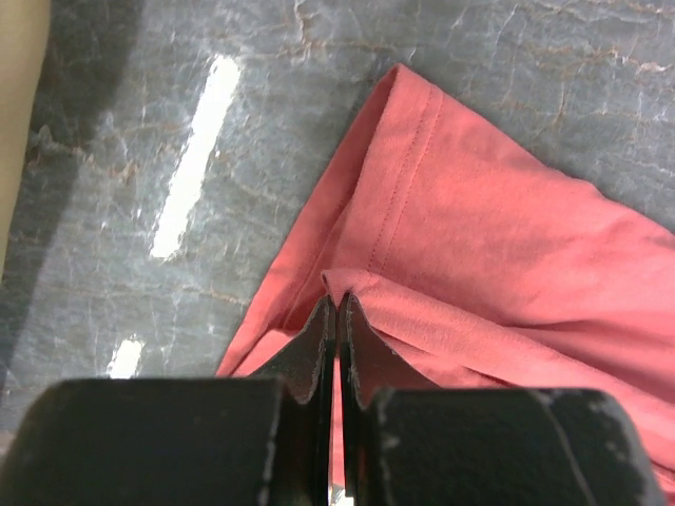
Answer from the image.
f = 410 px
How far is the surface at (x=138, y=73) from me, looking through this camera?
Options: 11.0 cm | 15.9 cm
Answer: 15.9 cm
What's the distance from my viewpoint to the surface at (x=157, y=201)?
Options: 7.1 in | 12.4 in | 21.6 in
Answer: 7.1 in
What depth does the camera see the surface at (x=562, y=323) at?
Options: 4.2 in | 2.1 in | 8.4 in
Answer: 8.4 in
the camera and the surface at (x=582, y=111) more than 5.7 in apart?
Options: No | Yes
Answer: Yes
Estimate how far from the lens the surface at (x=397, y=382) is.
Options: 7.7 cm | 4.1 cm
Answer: 7.7 cm
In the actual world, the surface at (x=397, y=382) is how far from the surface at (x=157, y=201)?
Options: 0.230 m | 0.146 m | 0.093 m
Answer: 0.146 m
